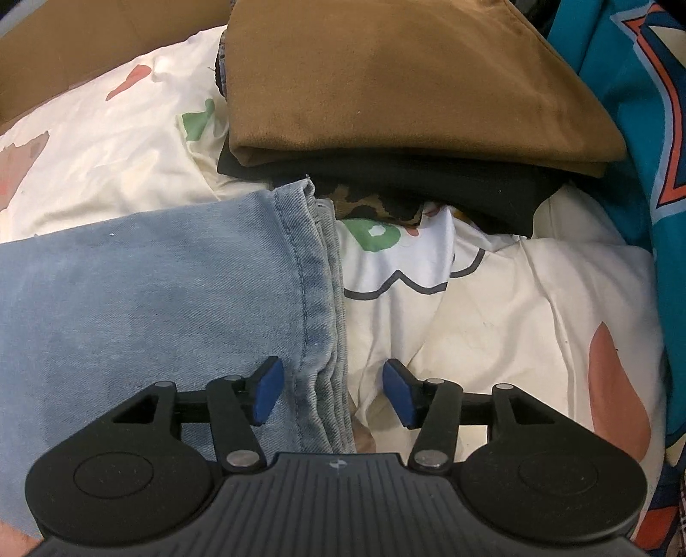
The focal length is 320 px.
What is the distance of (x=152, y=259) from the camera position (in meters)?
0.170

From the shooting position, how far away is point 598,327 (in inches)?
6.04

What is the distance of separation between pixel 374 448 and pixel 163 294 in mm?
138

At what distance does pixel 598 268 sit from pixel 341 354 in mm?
185

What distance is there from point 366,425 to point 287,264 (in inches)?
3.55

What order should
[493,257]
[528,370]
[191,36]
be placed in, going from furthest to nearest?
[191,36]
[493,257]
[528,370]

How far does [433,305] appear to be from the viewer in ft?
0.513

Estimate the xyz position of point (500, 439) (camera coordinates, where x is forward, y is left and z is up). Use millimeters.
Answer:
(63, -38, -34)

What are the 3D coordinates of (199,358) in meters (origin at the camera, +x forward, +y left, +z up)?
(0.150, 0.070, -0.033)

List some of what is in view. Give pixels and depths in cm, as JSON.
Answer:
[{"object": "printed white sheet", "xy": [493, 308], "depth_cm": 16.9}]

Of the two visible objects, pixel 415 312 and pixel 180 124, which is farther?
pixel 180 124

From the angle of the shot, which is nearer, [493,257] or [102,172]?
[493,257]

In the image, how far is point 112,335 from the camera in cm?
15.1

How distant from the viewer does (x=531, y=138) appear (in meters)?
0.153

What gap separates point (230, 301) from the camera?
16.1cm

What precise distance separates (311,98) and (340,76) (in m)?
0.022

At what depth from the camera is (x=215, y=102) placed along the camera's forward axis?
0.220 metres

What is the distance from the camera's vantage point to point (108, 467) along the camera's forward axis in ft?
0.157
